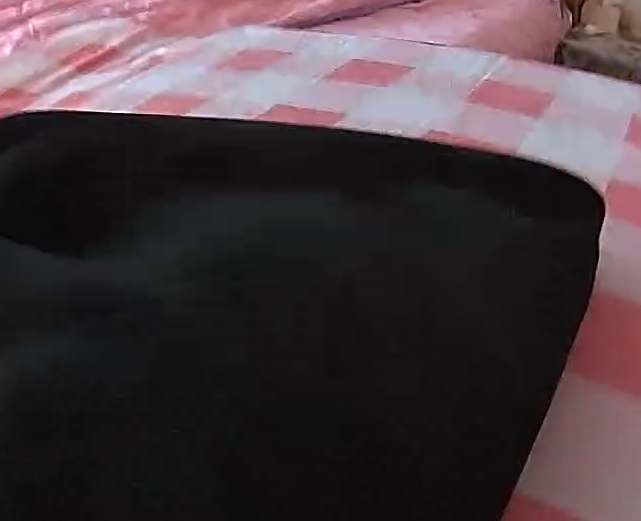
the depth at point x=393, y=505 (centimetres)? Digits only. 13.2
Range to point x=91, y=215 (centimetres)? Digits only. 22.7
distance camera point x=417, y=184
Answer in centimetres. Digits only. 22.4
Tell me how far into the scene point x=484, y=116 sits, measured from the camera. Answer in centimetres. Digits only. 39.7
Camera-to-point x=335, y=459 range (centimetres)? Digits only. 13.7
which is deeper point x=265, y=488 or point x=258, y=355 point x=258, y=355
